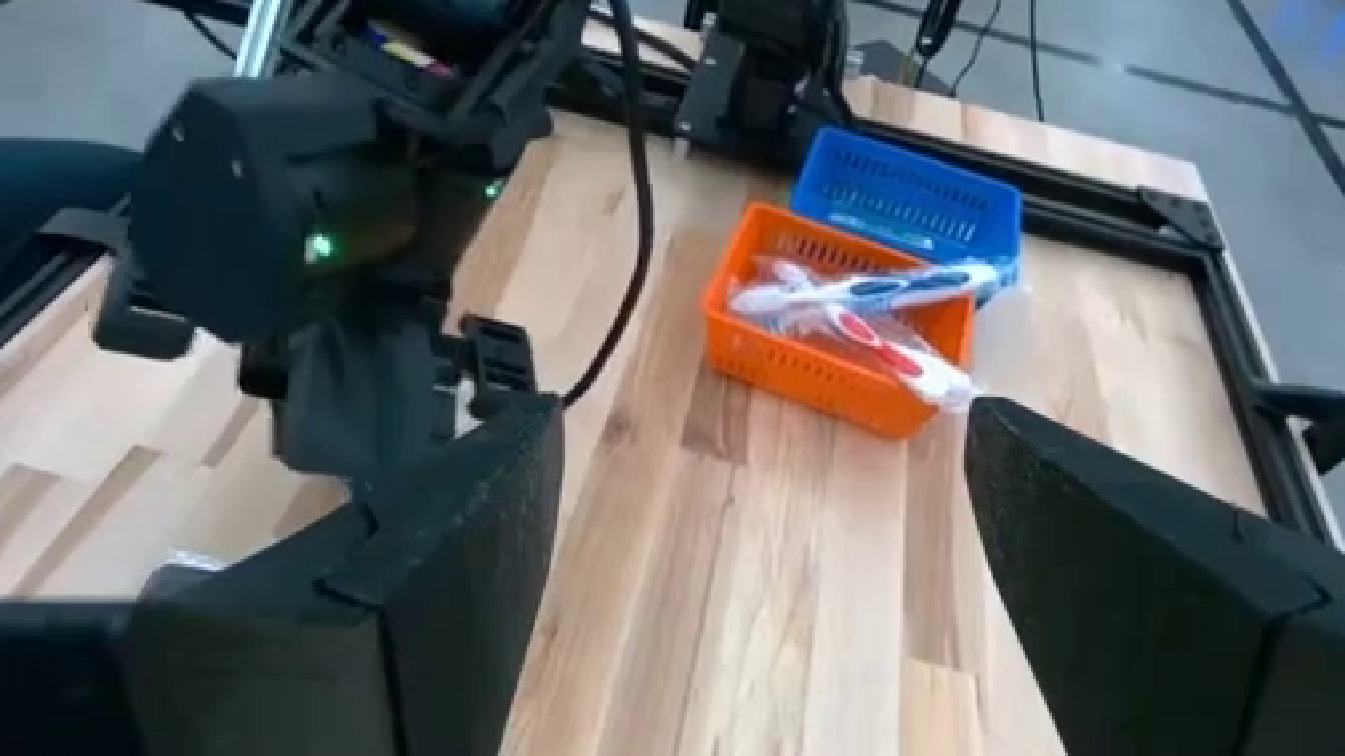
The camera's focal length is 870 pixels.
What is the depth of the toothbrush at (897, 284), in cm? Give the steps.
Physical size ≈ 15.8 cm
Endpoints: (738, 291), (996, 280)
Size in pixels = √((996 - 738)² + (291 - 280)²) = 258 px
Distance from the camera = focal length · physical size / size in pixels = 870 · 15.8 / 258 = 53.3 cm
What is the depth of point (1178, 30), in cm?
313.5
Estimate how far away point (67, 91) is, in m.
1.858
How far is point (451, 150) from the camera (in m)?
0.280
